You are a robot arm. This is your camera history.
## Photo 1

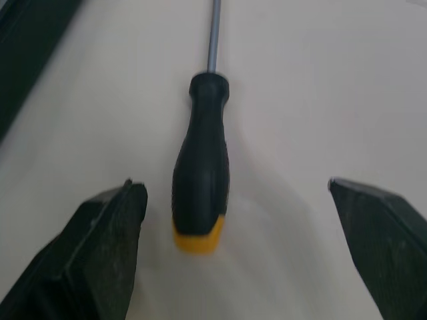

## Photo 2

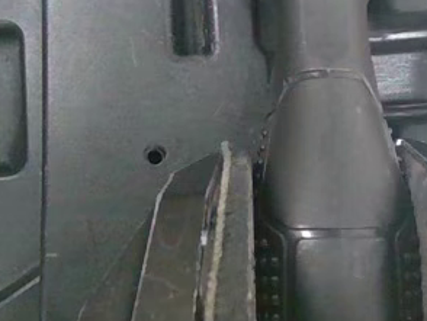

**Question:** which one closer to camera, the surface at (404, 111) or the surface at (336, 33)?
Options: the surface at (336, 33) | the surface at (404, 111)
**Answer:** the surface at (336, 33)

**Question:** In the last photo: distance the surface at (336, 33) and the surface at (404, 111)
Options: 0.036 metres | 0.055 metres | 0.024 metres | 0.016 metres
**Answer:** 0.036 metres

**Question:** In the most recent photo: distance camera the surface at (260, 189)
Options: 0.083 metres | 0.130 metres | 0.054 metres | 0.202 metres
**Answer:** 0.083 metres

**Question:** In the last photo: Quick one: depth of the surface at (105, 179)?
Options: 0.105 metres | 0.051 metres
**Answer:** 0.105 metres

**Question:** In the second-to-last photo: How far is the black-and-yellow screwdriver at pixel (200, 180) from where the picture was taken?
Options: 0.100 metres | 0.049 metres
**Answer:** 0.100 metres

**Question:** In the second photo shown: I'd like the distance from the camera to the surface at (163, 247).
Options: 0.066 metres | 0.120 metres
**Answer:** 0.066 metres

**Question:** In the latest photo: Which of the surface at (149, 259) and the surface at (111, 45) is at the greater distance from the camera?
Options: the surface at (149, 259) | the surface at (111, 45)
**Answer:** the surface at (111, 45)

